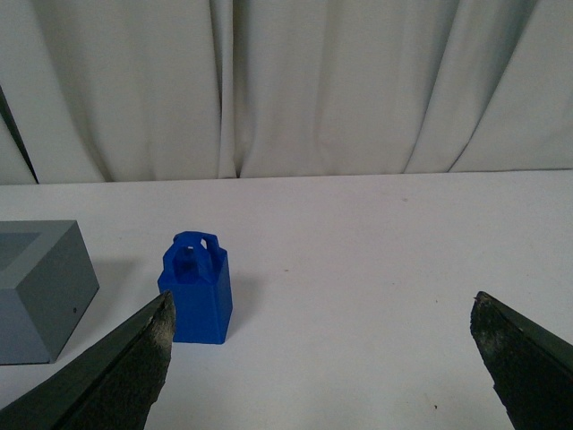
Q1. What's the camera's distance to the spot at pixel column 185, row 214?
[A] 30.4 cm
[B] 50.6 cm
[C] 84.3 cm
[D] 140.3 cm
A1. B

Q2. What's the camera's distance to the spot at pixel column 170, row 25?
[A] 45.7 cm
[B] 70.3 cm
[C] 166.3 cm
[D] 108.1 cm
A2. A

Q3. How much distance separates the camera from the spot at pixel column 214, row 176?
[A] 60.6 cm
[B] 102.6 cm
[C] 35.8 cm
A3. A

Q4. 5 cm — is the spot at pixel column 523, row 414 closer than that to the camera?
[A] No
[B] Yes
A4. A

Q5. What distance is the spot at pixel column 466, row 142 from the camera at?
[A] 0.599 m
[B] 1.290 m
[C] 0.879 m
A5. A

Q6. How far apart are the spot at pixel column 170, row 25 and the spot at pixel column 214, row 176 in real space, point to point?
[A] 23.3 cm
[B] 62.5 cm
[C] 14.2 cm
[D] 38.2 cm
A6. A

